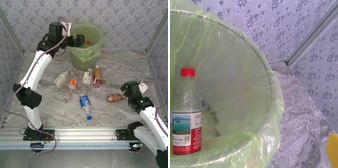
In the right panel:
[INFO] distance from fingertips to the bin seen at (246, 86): 25.7 cm
